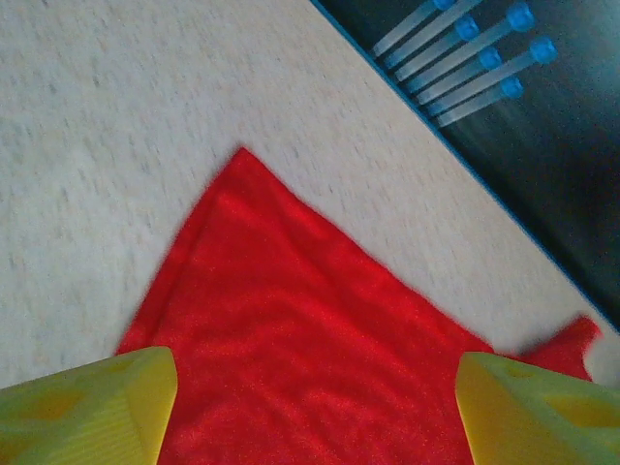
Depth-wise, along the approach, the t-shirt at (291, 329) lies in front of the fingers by 17 centimeters.
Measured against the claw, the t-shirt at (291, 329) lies left.
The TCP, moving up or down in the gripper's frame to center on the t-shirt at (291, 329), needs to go 13 centimeters down.
